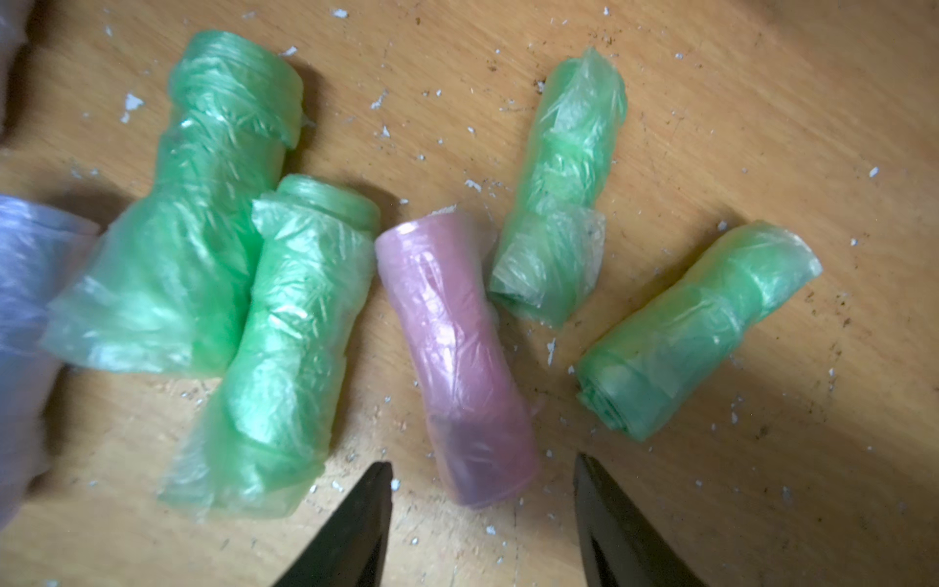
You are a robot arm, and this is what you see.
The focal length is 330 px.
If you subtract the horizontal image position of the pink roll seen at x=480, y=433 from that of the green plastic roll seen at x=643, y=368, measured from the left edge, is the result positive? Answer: Yes
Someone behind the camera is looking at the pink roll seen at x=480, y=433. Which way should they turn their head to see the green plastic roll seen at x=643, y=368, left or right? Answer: Right
